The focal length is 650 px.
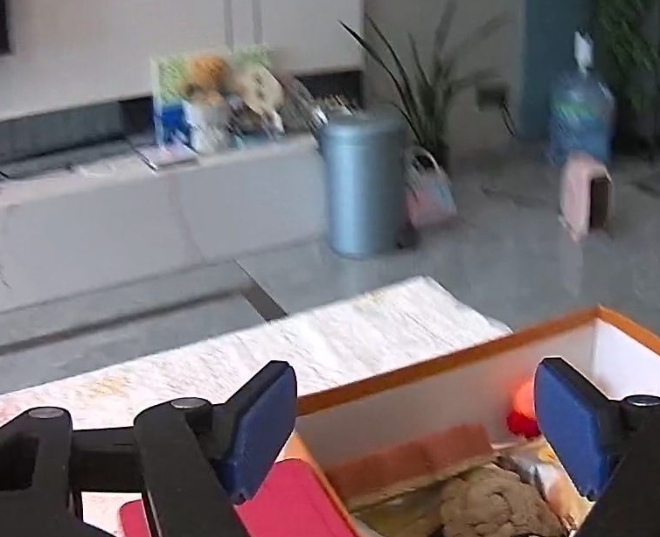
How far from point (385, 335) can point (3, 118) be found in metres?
1.50

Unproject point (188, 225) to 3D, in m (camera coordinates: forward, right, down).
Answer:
(1.833, -0.402, -0.118)

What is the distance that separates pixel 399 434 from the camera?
43.7cm

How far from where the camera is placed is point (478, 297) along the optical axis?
1673 mm

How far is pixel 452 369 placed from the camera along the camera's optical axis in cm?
44.3

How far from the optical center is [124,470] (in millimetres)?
92

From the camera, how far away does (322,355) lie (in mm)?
669

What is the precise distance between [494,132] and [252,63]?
1.08 metres

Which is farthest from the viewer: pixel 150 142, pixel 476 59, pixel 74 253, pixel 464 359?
pixel 476 59

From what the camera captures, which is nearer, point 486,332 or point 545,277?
point 486,332

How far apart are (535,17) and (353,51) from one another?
848 mm

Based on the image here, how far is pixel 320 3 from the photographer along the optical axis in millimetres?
2024

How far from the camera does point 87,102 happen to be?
180.9 cm

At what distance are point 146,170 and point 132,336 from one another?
47.6 centimetres

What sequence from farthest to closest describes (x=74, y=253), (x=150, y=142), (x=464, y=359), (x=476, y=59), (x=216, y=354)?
(x=476, y=59) → (x=150, y=142) → (x=74, y=253) → (x=216, y=354) → (x=464, y=359)

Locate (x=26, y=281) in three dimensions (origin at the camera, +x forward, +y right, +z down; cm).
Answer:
(166.1, -83.0, 4.7)

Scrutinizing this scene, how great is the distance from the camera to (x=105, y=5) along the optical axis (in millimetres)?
1719

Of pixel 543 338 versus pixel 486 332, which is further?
pixel 486 332

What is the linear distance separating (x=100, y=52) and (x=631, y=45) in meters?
2.12

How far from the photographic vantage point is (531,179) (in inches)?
98.51

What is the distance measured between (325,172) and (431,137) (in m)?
0.47

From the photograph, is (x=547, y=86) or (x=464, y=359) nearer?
(x=464, y=359)

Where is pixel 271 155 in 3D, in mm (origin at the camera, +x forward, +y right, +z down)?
(1878, -172, -323)
